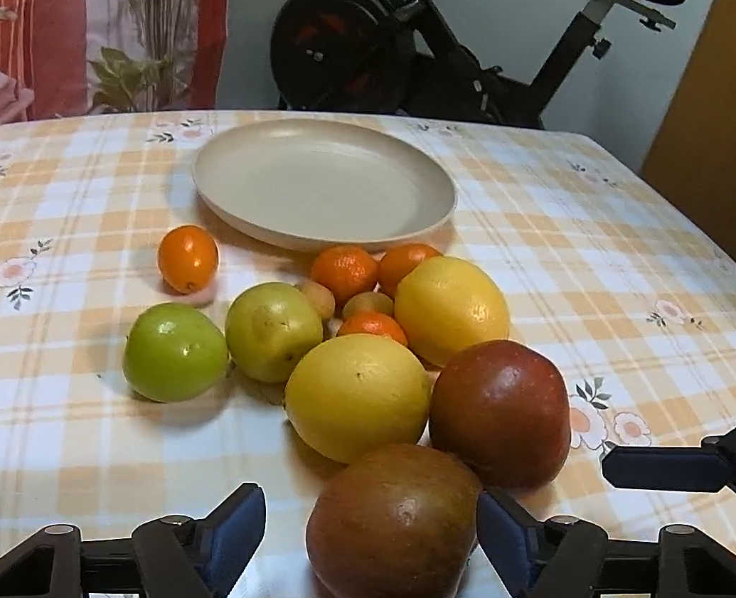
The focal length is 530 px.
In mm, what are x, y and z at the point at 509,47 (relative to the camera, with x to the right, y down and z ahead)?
(404, -744, 1390)

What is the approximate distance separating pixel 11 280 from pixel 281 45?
1392 mm

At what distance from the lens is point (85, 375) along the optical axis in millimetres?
238

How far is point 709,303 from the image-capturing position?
16.22 inches

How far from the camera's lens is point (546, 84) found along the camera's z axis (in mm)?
1140

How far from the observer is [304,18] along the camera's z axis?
1.371 meters

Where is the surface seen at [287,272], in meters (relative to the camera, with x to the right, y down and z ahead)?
(-0.050, -0.017, 0.328)

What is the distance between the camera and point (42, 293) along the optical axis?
275mm

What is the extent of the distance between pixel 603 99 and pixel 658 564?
1.522m

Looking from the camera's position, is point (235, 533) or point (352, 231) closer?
point (235, 533)

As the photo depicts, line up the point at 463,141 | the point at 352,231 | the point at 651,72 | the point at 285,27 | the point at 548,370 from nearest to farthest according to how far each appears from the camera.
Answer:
the point at 548,370
the point at 352,231
the point at 463,141
the point at 651,72
the point at 285,27

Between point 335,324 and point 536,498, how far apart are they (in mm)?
141

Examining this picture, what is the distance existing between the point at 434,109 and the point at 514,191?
963 millimetres

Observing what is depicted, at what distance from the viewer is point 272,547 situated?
0.632ft

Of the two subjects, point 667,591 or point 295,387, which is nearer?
point 667,591

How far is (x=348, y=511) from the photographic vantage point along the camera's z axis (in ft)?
0.501

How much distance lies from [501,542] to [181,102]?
3.499 feet

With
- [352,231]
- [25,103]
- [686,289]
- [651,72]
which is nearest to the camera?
[352,231]

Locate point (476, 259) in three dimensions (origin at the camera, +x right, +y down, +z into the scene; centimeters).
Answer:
(7.8, -2.9, 37.8)

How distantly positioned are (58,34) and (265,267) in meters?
0.631

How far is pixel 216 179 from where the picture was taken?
37.4 centimetres

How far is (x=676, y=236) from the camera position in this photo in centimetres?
50.1

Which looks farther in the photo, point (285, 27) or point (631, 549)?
point (285, 27)
